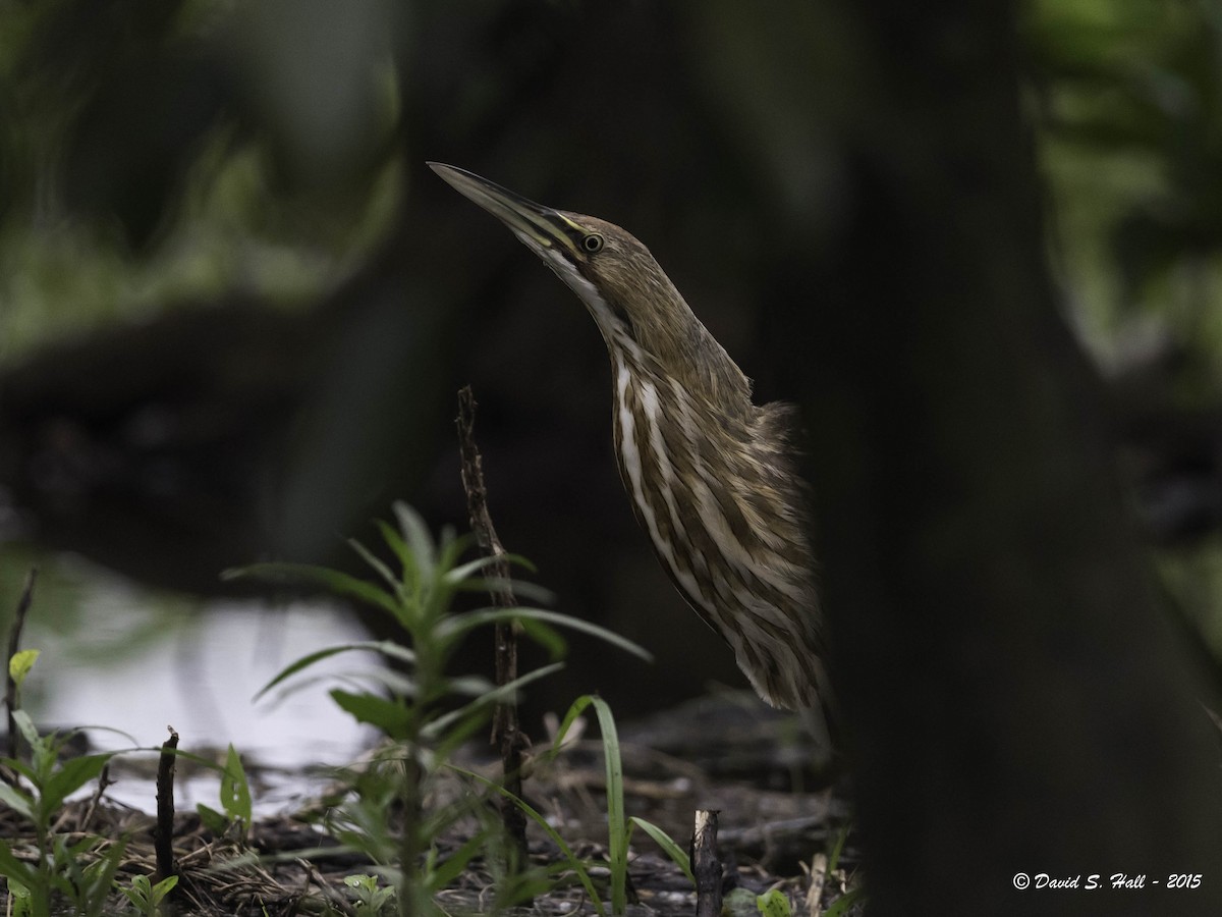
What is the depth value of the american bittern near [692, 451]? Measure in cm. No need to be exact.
137 cm
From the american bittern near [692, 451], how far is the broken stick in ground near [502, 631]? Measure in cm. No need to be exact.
24 cm
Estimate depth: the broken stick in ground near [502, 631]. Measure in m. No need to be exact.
1.17 m
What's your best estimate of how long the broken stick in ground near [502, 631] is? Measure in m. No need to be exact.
0.23 m
